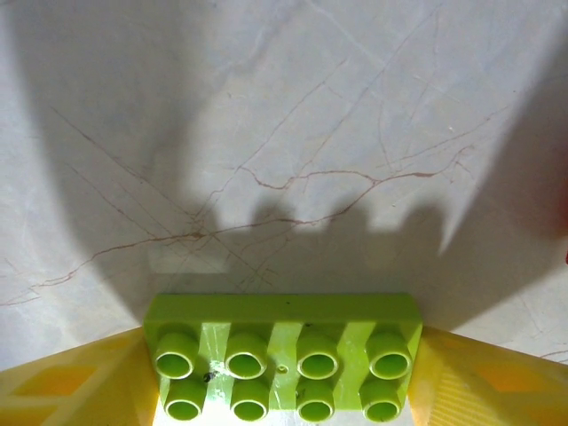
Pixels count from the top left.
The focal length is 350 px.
how far r the fingers from the lime green lego at pixel (282, 355)
0.8 cm

